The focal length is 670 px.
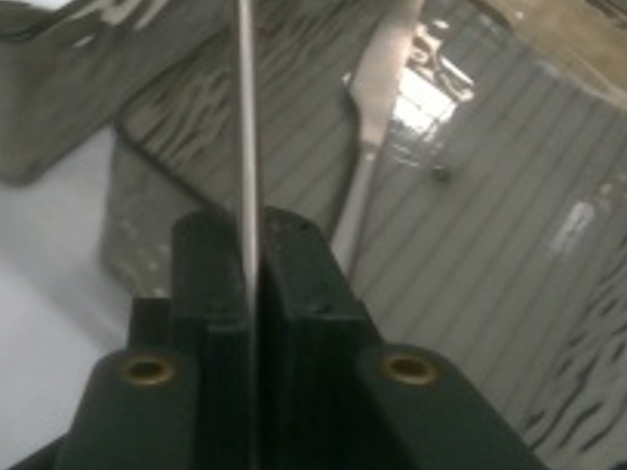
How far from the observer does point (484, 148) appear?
12.08 inches

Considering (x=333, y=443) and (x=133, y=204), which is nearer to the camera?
(x=333, y=443)

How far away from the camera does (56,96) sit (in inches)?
7.70

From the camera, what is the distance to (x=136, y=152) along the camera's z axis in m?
0.157

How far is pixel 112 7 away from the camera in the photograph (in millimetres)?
187

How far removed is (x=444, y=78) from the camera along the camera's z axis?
1.049 ft

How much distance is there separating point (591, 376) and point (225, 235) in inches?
6.90

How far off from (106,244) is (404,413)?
0.514 feet

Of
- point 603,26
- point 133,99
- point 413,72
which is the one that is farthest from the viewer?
point 603,26

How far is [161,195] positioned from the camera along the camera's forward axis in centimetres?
16.4

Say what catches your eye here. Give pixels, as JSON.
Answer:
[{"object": "thin metal utensil", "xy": [244, 78]}]

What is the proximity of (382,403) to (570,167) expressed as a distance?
27.3cm

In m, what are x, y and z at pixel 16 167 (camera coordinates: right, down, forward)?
(-0.099, -0.023, 0.210)

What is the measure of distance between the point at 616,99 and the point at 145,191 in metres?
0.268

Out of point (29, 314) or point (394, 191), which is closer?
point (29, 314)

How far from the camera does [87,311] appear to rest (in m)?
0.211

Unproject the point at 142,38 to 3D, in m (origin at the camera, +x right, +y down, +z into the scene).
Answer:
(-0.057, -0.067, 0.218)

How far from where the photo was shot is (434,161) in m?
0.294
